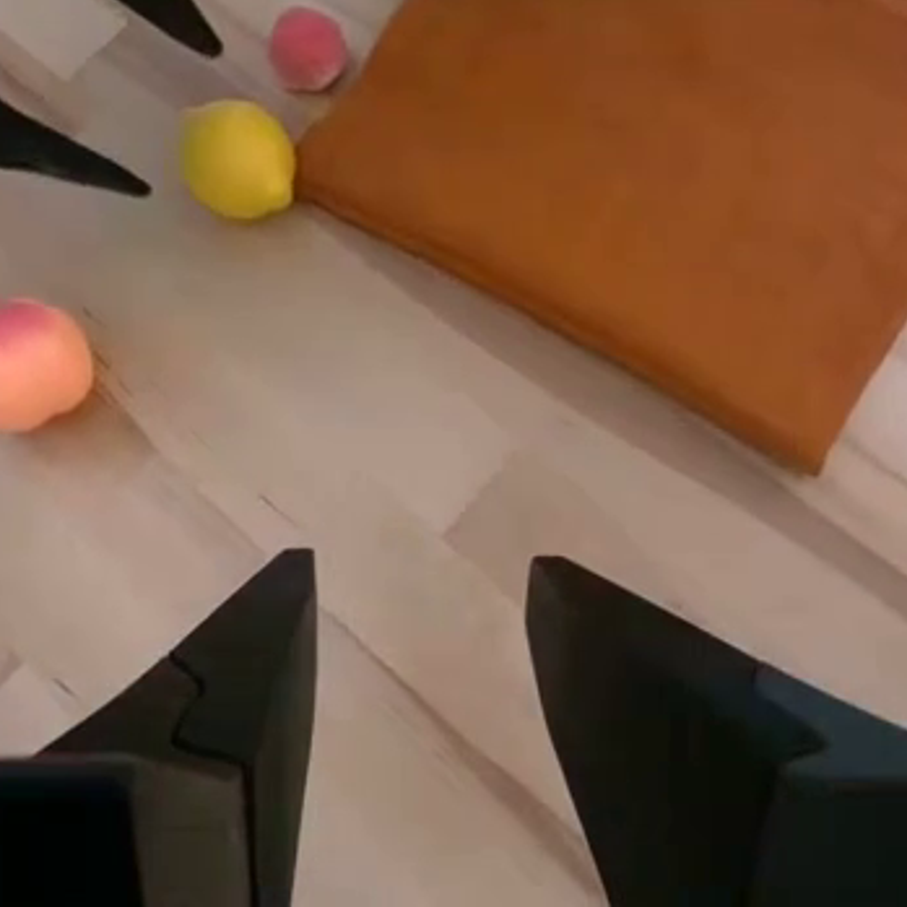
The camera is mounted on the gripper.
Horizontal direction for moving the peach-pink ball @ 14,357 to the lemon @ 235,152? (left/right)
Right
In the frame, which way do you look from the lemon @ 235,152 to find the peach-pink ball @ 14,357: down or up?
Down
Assess: does a 10 cm forward motion of the gripper take the fingertips past the peach-pink ball @ 14,357? (yes/no)
No
would the gripper's fingertips end up beyond the lemon @ 235,152 after going 20 cm forward? (yes/no)
No
